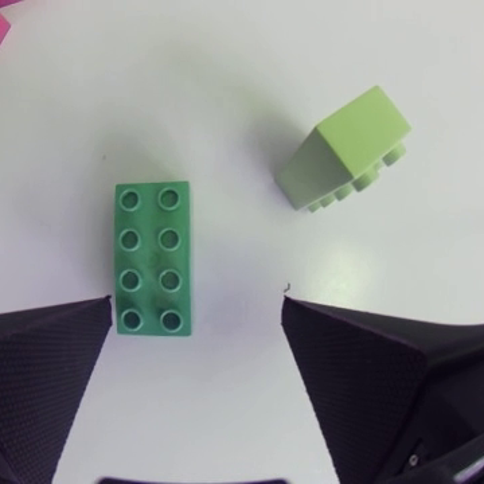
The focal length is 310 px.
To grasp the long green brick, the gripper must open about 3.1 centimetres.
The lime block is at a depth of 7.8 centimetres.
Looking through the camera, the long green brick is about 11.9 centimetres away.
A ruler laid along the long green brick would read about 6.1 centimetres.
